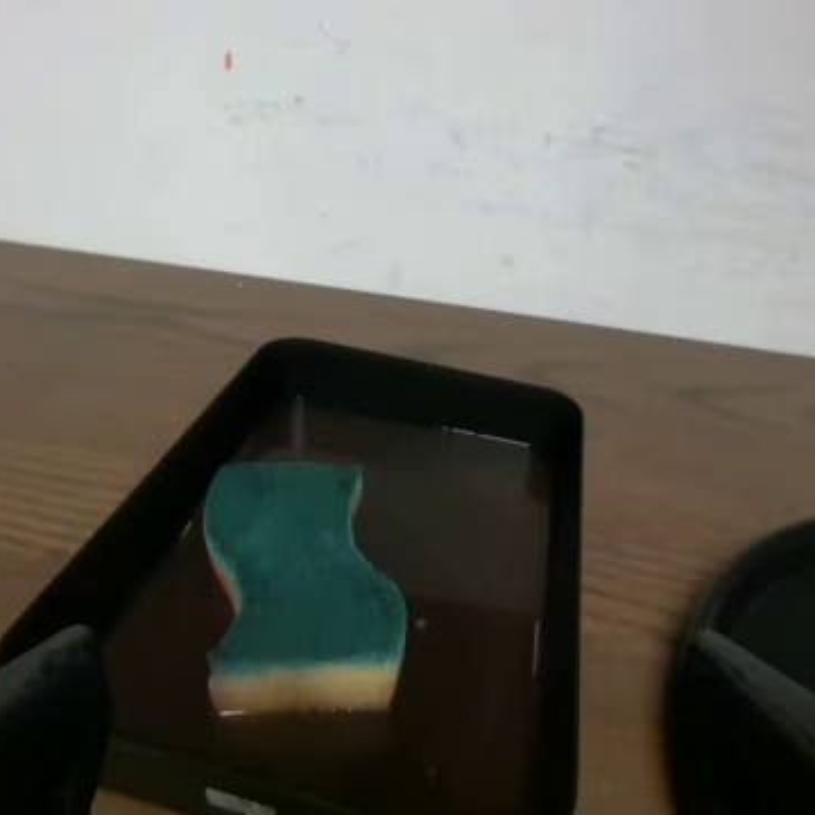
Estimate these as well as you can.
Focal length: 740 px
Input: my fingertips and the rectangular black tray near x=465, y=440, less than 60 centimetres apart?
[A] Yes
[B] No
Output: A
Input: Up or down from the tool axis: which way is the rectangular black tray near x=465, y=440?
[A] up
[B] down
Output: B
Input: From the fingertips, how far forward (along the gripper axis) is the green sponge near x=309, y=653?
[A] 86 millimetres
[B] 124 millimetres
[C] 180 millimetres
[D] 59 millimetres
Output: B
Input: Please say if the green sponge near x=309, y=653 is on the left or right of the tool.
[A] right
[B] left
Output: B
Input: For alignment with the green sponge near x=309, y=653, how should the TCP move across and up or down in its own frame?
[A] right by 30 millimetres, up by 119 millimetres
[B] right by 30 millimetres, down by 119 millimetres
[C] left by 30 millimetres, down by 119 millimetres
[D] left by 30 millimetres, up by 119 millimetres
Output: C
